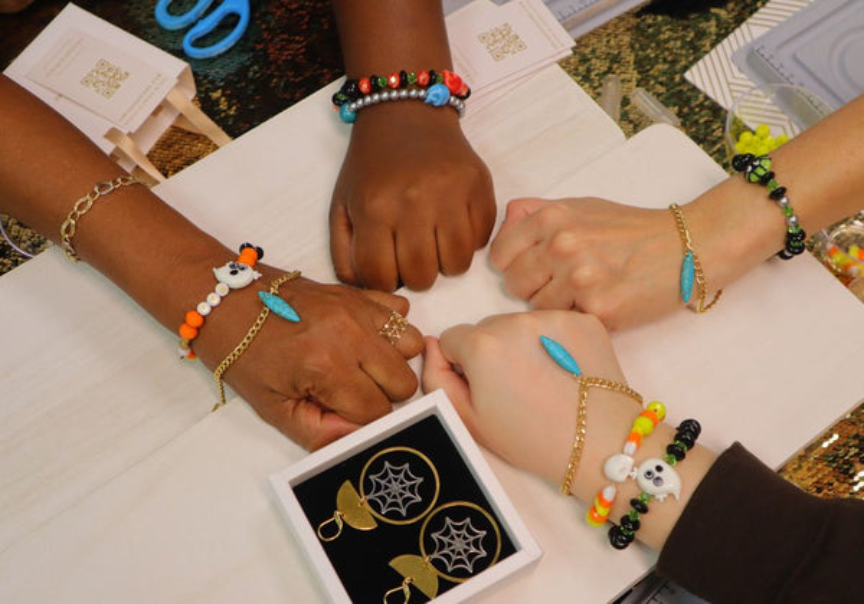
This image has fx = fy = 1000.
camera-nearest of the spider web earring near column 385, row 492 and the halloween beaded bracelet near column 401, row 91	spider web earring
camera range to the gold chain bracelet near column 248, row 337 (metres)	0.433
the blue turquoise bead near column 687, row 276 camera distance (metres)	0.445
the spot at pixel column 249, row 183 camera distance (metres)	0.501
